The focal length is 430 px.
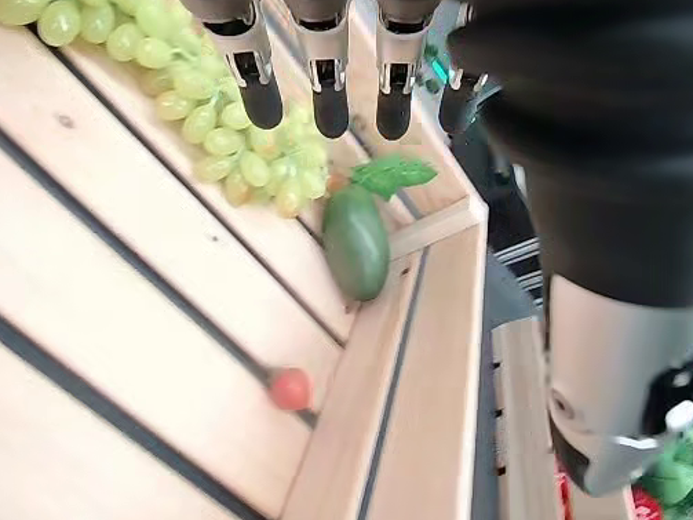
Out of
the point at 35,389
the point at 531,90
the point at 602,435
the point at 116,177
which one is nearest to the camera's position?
the point at 531,90

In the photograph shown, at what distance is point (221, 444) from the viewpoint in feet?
0.930

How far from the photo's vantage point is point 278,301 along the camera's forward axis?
36.1 cm

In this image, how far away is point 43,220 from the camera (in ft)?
0.834

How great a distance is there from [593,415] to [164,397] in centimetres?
25.4

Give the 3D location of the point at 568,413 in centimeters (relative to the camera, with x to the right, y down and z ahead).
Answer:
(4.1, 2.8, 7.7)

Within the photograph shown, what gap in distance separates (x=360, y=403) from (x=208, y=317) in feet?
0.414

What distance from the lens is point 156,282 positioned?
289 mm

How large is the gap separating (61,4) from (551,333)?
335mm

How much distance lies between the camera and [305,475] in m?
0.309

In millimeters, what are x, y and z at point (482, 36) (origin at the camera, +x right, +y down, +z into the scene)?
(17, -28, 53)

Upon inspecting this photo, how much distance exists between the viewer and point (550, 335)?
7.6 cm

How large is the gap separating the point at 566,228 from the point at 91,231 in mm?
279

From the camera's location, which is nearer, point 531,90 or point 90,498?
point 531,90

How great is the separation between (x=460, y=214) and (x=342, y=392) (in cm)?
19.8

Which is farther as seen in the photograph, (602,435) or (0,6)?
(0,6)

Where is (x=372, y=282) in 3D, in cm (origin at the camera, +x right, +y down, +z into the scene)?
(2.5, 2.1, 40.7)

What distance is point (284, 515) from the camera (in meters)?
0.297

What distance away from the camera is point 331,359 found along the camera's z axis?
0.382 meters

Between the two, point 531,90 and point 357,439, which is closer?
point 531,90

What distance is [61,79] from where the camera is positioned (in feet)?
0.947

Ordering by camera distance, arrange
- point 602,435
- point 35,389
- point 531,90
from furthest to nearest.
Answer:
point 35,389 → point 602,435 → point 531,90

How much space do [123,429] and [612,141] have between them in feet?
0.890
